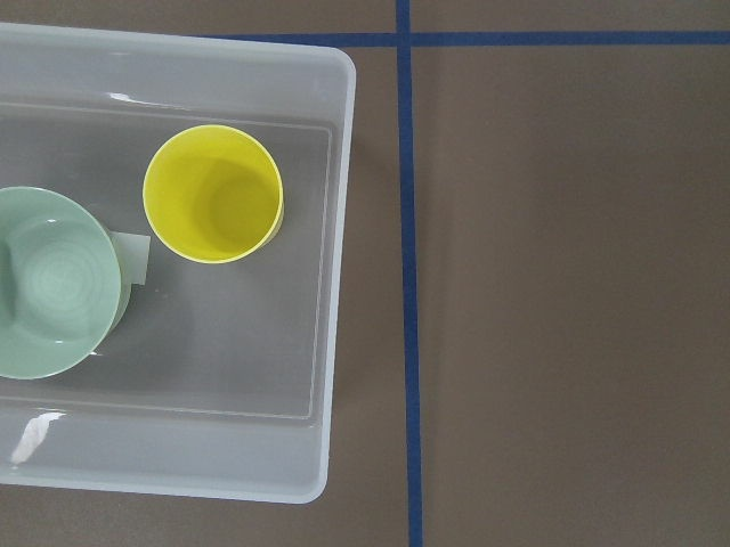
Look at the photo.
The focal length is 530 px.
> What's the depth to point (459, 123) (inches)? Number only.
14.9
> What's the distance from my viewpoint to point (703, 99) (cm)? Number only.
38.3
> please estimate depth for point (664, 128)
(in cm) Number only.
38.2
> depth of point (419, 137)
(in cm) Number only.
37.8
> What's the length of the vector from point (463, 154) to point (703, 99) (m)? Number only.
0.180
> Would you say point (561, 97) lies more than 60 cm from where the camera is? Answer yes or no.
No
